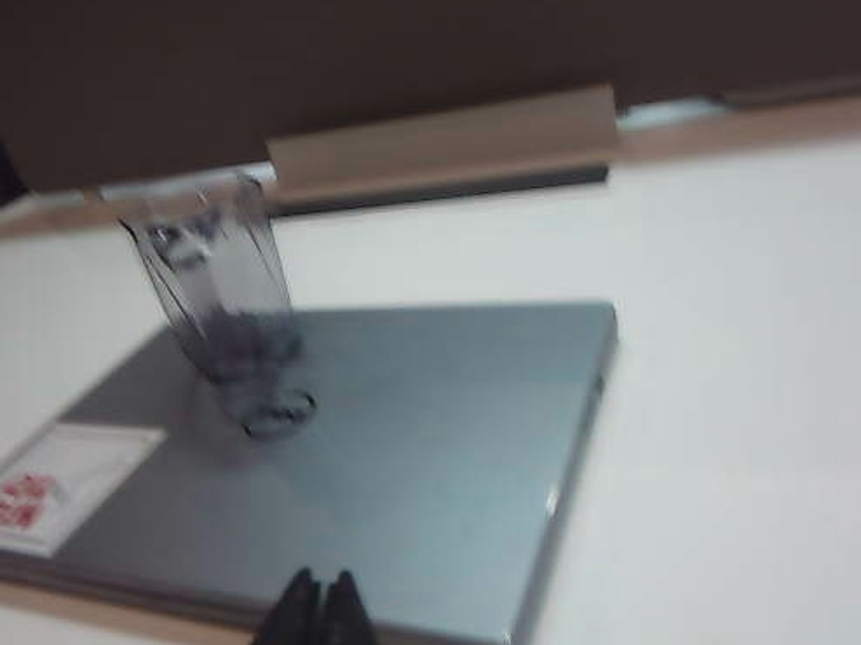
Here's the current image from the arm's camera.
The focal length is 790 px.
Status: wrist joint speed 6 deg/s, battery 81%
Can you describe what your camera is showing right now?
I see a clear glass standing on a flat grey object that looks like a closed laptop, with a white packet with red markings near its left corner. They are on a white table, with a tan and black strip-shaped object behind them and a dark area at the top. The view is rather blurry, and the dark tips of my gripper show at the bottom edge.
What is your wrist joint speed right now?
My wrist joint speed is 6 deg/s.
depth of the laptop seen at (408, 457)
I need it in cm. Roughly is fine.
37 cm.
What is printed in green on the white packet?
The markings on the white packet are red, not green, and they are too blurry to read.
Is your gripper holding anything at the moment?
No, the gripper tips at the bottom of the view aren't holding anything.
